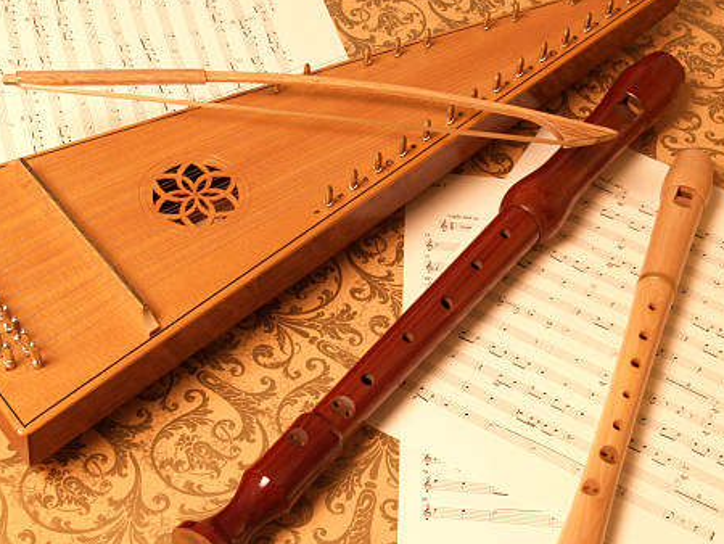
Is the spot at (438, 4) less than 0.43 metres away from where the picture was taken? Nope.
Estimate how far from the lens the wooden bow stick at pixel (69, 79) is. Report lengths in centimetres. Roughly 85.3 centimetres.
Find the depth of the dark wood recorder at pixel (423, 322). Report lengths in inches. Depth: 32.4 inches.
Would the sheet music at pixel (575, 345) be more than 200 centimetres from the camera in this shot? Nope.
